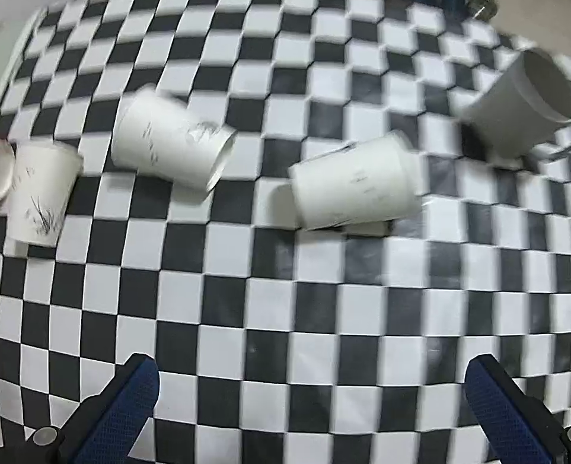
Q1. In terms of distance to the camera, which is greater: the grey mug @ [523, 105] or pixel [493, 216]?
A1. pixel [493, 216]

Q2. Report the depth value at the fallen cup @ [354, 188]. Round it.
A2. 27 centimeters

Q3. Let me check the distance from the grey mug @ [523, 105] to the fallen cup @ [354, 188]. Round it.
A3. 18 centimeters

